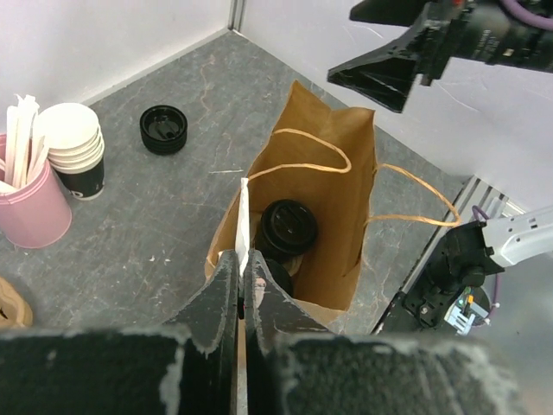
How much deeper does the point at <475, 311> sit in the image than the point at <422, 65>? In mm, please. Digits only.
392
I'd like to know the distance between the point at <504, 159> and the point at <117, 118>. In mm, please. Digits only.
822
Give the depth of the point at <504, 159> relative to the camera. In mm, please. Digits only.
833
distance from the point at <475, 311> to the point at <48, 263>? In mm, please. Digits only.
741
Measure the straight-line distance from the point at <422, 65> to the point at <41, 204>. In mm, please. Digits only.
505
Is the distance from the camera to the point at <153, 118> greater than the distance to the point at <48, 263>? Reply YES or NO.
YES
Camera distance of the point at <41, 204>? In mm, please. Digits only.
506
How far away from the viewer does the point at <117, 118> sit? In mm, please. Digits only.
750
